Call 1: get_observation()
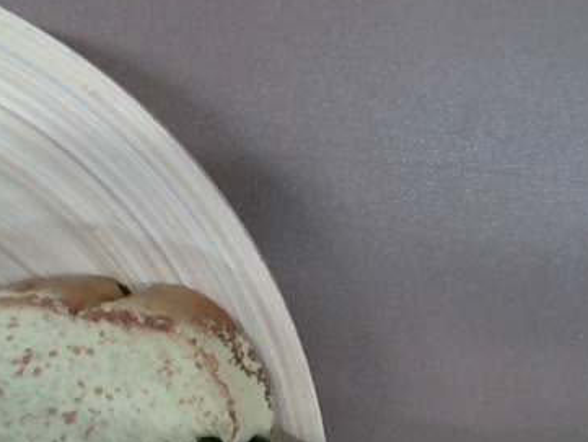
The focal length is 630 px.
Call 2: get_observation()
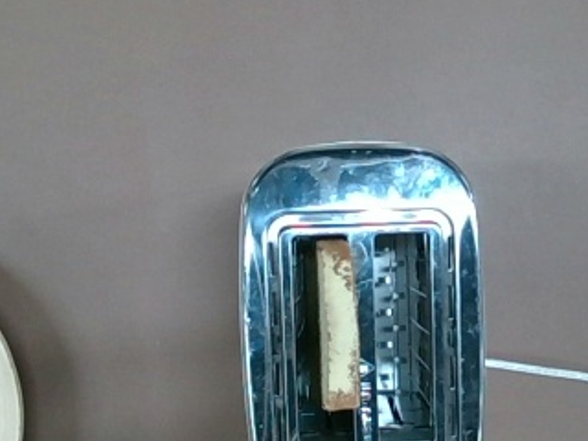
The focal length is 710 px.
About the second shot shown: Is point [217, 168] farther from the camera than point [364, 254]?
yes
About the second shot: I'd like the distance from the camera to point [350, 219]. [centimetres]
45.2 centimetres
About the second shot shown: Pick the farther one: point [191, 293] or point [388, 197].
point [191, 293]
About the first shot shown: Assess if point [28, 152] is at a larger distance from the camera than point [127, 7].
no
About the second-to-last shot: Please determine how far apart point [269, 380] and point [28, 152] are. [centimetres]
8.3 centimetres
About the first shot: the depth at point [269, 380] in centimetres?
15.6 centimetres
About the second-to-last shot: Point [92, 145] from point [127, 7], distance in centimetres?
5.8 centimetres
